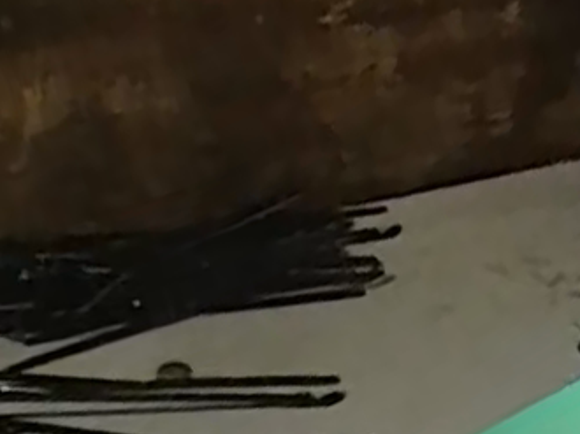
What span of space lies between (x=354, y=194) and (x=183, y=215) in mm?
108

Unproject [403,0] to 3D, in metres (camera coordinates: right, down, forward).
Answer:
(0.064, -0.122, 0.596)

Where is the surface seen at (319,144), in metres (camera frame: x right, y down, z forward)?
(0.017, -0.042, 0.609)

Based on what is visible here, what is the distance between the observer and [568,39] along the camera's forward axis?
25.36 inches

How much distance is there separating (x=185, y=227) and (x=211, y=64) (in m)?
0.096

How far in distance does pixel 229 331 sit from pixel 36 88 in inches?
6.26

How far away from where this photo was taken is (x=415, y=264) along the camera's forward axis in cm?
57.4

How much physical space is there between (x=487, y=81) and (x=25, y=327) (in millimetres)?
309

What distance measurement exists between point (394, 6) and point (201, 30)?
0.373 ft

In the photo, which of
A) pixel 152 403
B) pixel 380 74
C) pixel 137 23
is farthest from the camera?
pixel 380 74

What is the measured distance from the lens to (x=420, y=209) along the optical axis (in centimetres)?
63.0

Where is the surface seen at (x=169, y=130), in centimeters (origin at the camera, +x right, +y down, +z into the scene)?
(-6.7, -4.8, 58.5)

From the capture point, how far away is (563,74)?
2.156ft

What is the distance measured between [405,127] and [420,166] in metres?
0.035

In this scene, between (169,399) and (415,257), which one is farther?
(415,257)

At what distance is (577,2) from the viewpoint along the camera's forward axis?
633 mm

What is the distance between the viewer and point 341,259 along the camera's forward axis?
577 mm

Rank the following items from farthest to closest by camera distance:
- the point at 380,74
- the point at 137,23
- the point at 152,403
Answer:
1. the point at 380,74
2. the point at 137,23
3. the point at 152,403

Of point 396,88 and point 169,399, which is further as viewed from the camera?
point 396,88

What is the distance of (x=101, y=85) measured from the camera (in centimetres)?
55.6

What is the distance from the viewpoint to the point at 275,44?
578 mm

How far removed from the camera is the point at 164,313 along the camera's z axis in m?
0.536
